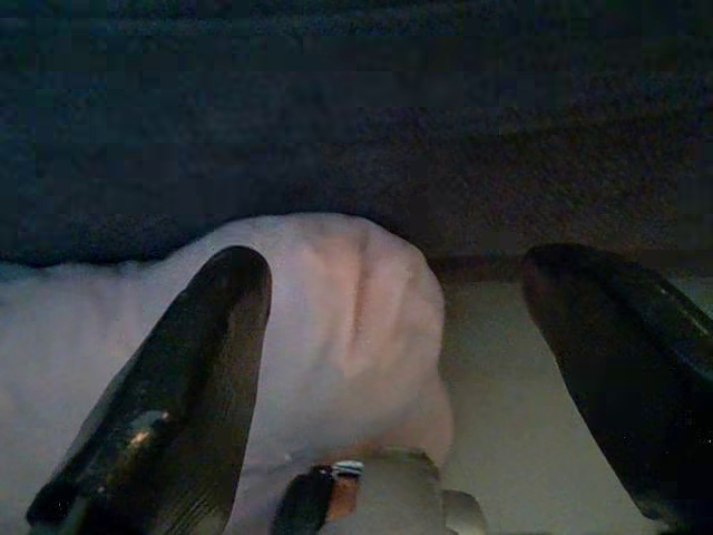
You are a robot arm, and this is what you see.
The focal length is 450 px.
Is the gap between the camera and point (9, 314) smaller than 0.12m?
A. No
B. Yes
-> A. No
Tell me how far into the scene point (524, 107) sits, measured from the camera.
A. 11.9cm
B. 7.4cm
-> A. 11.9cm
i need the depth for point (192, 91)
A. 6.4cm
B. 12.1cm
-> B. 12.1cm
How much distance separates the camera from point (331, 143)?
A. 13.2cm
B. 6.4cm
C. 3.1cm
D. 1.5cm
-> A. 13.2cm
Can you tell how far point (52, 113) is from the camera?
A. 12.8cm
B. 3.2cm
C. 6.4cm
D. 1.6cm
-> A. 12.8cm
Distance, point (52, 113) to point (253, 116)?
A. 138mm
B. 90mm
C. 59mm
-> C. 59mm
